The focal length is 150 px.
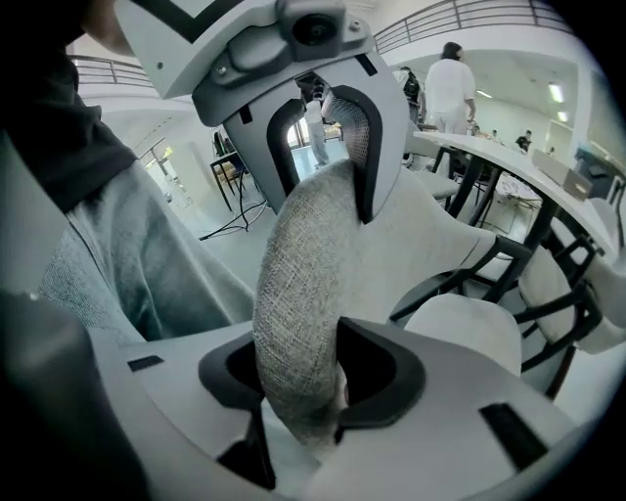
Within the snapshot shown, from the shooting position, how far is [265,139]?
0.222ft

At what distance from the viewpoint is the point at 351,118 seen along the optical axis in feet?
0.26

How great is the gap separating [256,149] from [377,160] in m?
0.07

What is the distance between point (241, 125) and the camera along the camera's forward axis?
0.205 ft

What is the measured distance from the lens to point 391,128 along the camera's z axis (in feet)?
0.21

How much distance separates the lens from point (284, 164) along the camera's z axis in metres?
0.08

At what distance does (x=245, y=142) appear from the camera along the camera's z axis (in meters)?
0.07

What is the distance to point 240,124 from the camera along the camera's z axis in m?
0.06

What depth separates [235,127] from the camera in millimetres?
63

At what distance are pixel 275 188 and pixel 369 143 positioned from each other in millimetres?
62

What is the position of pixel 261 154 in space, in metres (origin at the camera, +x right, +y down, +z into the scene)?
(-0.029, -0.053, 0.073)

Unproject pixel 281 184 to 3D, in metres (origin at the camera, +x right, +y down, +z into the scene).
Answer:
(-0.019, -0.038, 0.084)

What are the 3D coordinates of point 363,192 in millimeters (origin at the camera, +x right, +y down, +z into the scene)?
(33, -36, 91)

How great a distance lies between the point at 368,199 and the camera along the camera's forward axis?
3.57 inches
